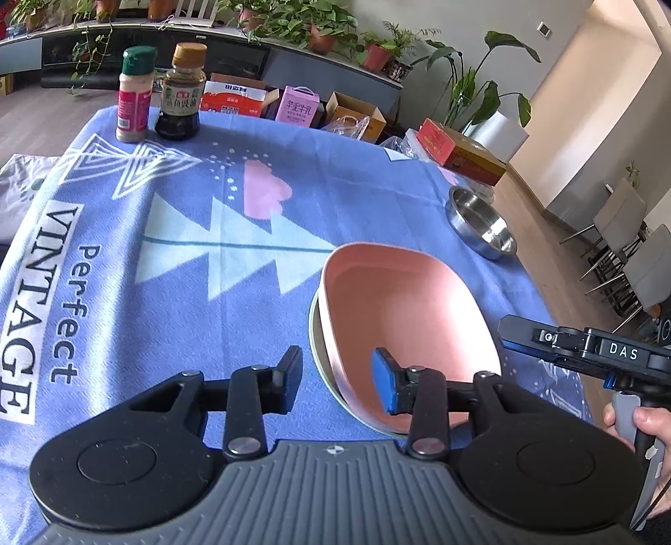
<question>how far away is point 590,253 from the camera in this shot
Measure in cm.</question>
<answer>Roughly 233.3 centimeters from the viewpoint.</answer>
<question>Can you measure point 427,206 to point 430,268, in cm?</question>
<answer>Roughly 16.0 centimeters in a straight line.</answer>
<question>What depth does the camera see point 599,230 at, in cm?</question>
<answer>171.6 centimeters.</answer>
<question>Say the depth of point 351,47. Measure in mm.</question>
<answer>Around 1050 millimeters.</answer>
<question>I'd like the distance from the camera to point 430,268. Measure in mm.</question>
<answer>About 208 millimeters from the camera.</answer>
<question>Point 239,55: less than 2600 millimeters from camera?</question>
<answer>Yes.</answer>
